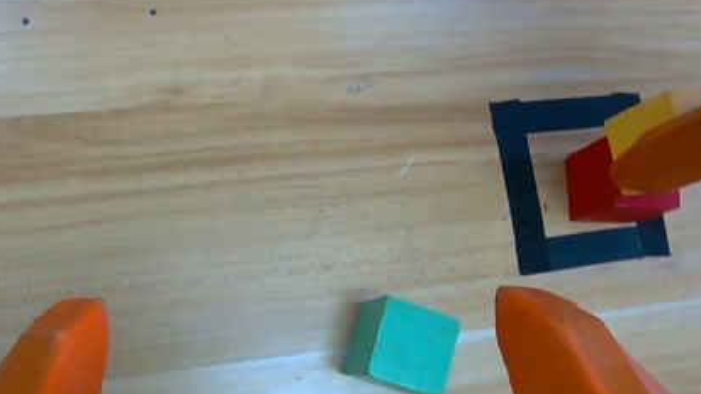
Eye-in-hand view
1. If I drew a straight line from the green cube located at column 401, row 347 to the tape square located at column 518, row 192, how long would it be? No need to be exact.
14 centimetres
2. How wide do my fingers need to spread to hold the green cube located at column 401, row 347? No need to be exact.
4 centimetres
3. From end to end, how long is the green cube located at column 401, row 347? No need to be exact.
6 centimetres
